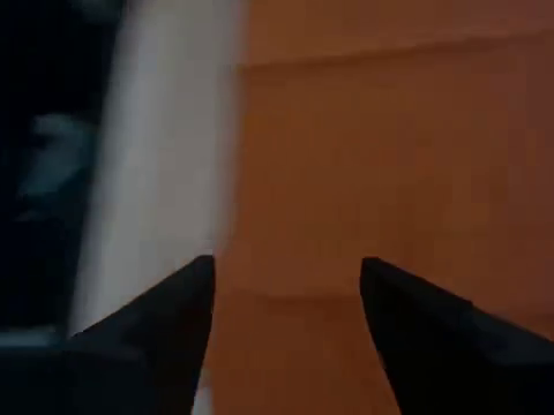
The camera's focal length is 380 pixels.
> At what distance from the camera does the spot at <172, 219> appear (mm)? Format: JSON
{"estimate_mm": 210}
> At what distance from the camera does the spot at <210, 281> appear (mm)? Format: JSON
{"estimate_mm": 94}
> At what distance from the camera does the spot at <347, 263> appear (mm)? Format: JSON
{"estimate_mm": 179}
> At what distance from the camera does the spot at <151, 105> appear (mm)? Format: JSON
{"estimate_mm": 234}
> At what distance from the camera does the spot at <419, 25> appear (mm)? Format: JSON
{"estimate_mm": 197}
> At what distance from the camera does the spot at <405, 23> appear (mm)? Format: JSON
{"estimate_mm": 200}
